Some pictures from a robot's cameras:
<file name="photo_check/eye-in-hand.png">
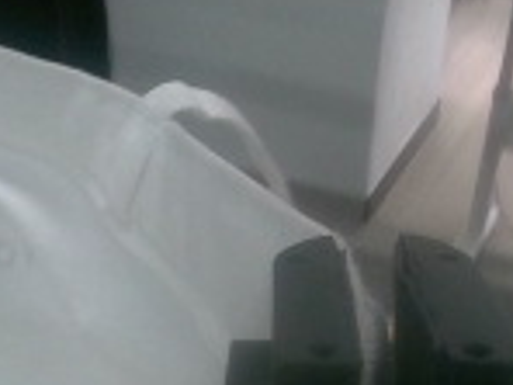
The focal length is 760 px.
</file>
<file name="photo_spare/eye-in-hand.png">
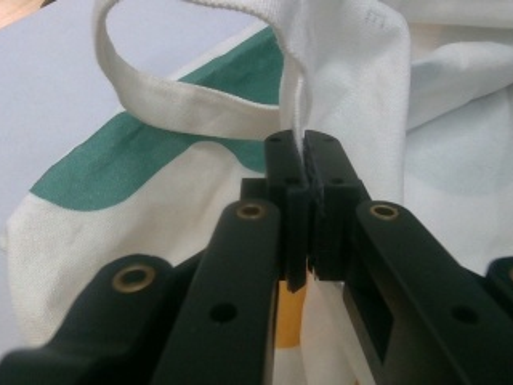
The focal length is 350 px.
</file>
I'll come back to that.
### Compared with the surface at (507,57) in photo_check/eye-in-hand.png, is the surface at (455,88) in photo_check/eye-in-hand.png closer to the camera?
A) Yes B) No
B) No

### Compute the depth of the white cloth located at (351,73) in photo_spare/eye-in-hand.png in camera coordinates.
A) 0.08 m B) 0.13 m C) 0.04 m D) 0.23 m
B) 0.13 m

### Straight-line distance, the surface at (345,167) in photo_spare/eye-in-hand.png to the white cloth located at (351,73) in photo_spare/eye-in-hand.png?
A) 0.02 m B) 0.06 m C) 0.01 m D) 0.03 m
B) 0.06 m

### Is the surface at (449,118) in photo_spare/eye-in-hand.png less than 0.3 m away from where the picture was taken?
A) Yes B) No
A) Yes

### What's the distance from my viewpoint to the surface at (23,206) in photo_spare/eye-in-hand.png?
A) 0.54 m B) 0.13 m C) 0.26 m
B) 0.13 m

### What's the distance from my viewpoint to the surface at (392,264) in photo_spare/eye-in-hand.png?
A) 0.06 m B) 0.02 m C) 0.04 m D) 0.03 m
A) 0.06 m

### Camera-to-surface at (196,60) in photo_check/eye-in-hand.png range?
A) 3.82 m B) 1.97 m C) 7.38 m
B) 1.97 m

